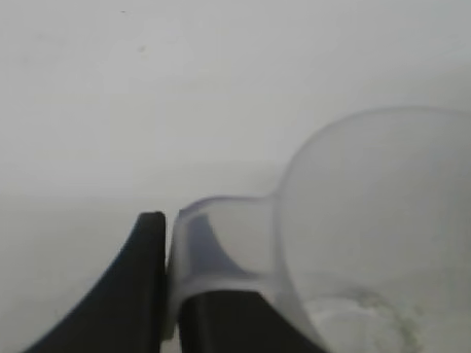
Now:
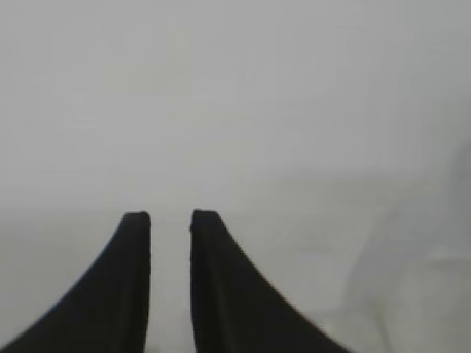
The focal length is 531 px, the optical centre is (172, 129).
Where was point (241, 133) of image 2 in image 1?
[67, 115]
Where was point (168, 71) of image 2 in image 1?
[5, 40]
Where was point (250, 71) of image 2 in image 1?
[106, 42]
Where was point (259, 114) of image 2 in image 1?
[99, 93]
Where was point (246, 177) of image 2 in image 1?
[54, 169]
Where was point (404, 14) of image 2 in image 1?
out of view
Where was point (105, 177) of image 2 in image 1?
out of view
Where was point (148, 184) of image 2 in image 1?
out of view
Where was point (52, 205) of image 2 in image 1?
out of view
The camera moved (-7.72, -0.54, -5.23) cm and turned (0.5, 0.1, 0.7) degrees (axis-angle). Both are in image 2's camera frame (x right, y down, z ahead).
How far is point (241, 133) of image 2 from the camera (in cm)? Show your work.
In image 1: (67, 115)
Lens distortion: small
Without the rotation = (67, 115) rotated by (-0.5, -0.1, -0.7) degrees = (66, 121)
Shift in x = 66 - 241 = -175 px
Pixels from centre = 66 - 172 = -106 px
Depth = (focal length * move right - pixels from centre * move ahead) / shift = (531 * (-7.72) - (-106) * (-5.23)) / (-175) = (-4099.32 - 554.38) / (-175) = -4653.7 / (-175) = 26.6 cm
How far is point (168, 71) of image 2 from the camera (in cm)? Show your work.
In image 1: (5, 40)
Lens distortion: small
Without the rotation = (5, 40) rotated by (-0.5, -0.1, -0.7) degrees = (3, 47)
Shift in x = 3 - 168 = -165 px
Pixels from centre = 3 - 172 = -169 px
Depth = (focal length * move right - pixels from centre * move ahead) / shift = (531 * (-7.72) - (-169) * (-5.23)) / (-165) = (-4099.32 - 883.87) / (-165) = -4983.19 / (-165) = 30.2 cm
